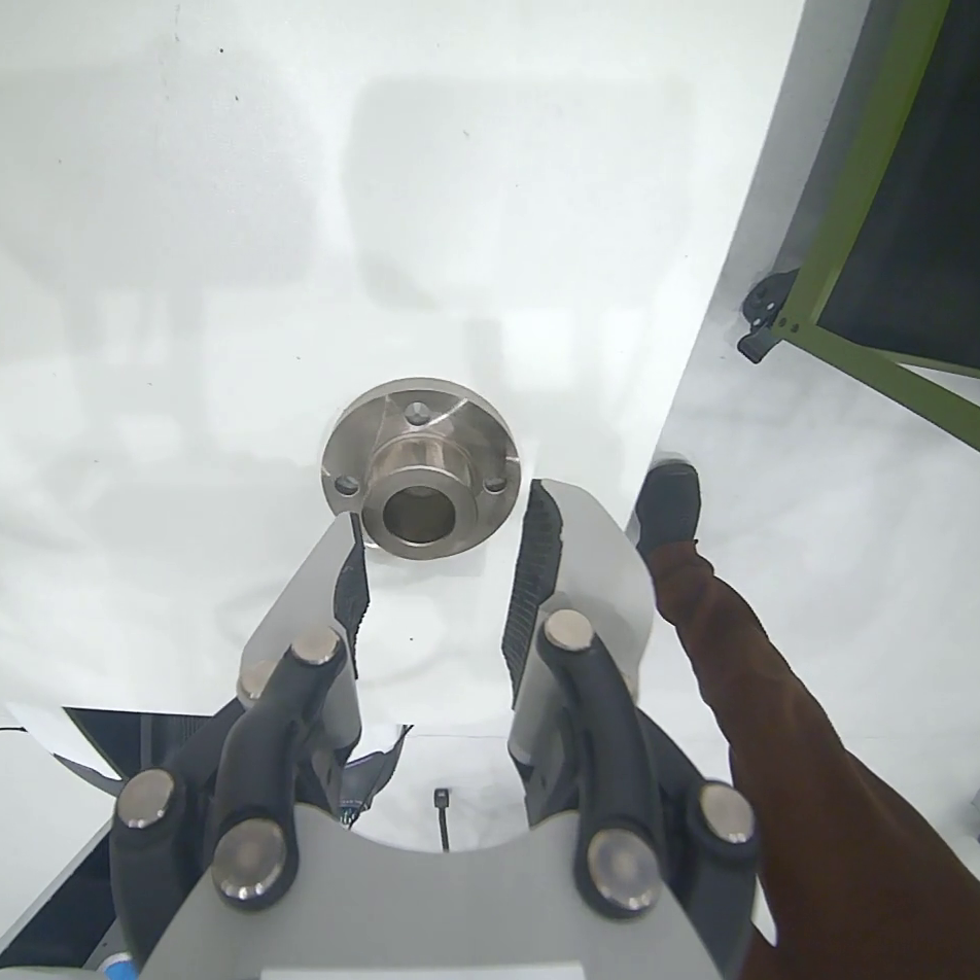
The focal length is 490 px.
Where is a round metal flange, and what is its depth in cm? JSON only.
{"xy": [422, 458], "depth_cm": 12.2}
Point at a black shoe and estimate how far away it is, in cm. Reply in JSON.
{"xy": [669, 492], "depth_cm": 82.1}
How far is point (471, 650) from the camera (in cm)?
19.0
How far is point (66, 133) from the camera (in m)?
0.095
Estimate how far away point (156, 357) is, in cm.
12.5
